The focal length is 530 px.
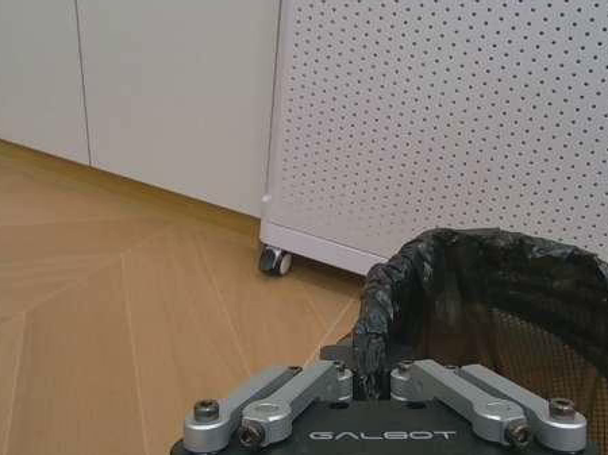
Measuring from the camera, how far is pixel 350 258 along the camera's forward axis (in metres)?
0.867

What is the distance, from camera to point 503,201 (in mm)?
726

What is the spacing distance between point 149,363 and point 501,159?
1.808 ft

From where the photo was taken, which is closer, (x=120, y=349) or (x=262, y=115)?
(x=120, y=349)

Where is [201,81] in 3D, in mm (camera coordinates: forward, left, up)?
(914, 171, 247)

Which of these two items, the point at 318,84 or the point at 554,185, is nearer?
the point at 554,185

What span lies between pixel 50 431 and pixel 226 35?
615 mm

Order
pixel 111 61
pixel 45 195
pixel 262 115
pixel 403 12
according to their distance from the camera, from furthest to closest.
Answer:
pixel 45 195, pixel 111 61, pixel 262 115, pixel 403 12

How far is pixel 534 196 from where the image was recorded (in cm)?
70.5

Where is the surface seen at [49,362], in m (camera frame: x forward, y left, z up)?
(0.715, 0.333, -0.178)

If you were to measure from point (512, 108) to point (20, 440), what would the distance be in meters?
0.708

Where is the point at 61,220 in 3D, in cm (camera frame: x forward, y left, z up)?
(105.0, 46.4, 1.3)

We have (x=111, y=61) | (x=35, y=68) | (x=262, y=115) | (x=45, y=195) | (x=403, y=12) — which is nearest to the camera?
(x=403, y=12)

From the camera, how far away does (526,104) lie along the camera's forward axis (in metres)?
0.666

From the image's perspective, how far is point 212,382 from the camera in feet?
2.318

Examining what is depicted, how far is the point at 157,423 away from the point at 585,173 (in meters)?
0.621

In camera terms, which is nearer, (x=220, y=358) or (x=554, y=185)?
(x=554, y=185)

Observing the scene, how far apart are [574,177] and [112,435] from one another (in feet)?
2.143

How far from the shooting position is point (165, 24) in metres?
0.901

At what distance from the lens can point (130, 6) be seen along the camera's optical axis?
915 millimetres

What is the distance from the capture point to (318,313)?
864 mm

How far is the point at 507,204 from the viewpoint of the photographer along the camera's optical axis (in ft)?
2.380

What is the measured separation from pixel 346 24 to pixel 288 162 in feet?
0.749
